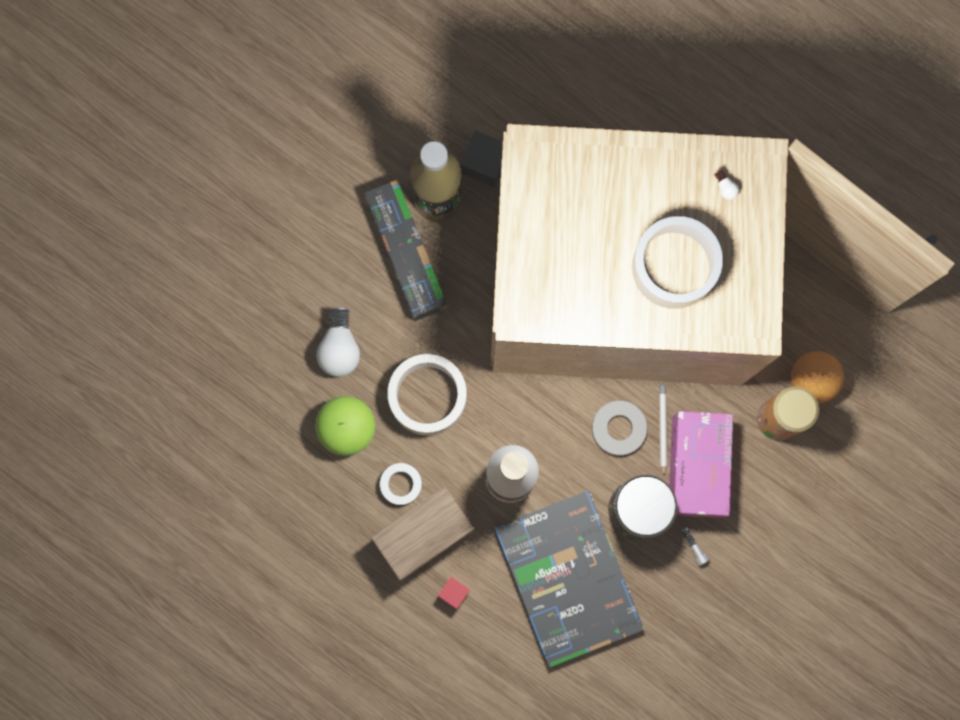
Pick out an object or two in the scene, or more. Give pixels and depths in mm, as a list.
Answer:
- bulb (726, 185): 1957 mm

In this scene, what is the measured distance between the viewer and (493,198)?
2272 millimetres

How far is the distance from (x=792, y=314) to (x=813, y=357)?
0.264 feet

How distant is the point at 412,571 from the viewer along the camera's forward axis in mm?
2152

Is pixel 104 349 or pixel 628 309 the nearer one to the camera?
pixel 628 309

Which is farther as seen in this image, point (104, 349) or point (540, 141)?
point (104, 349)

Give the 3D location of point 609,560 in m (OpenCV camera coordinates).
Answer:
(0.158, 0.245, 2.199)

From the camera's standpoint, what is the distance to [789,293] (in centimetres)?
225.8

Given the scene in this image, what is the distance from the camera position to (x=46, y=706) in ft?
7.183

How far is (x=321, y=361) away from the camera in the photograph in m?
2.202

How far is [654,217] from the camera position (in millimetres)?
1969

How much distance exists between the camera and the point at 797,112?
2.288m

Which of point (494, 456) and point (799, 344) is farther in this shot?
point (799, 344)

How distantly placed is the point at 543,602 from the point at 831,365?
0.454 m

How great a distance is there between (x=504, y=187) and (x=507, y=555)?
484mm

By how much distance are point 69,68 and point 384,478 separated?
0.661 meters

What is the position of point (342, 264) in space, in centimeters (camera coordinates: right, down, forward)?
(-17.3, -12.0, 226.0)

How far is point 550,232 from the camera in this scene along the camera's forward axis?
1967mm
